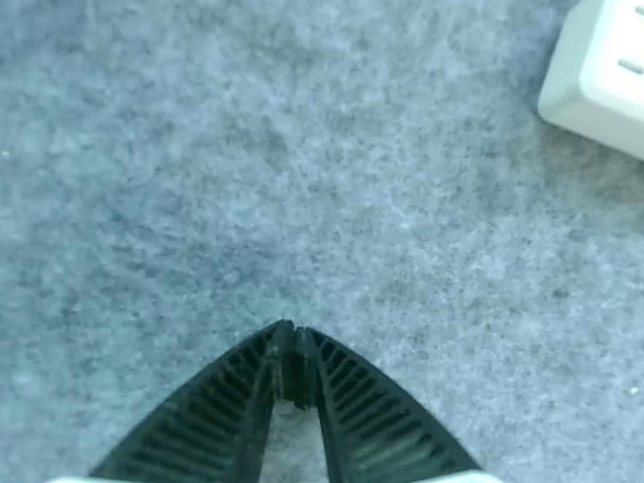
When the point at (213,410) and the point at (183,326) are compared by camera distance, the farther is the point at (183,326).
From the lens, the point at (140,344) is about 12 cm away.
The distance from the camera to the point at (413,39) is 13 cm.
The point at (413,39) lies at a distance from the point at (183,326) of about 9 cm.
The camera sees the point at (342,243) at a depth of 12 cm.
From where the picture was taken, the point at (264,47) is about 12 cm away.
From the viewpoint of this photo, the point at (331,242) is 12 cm away.
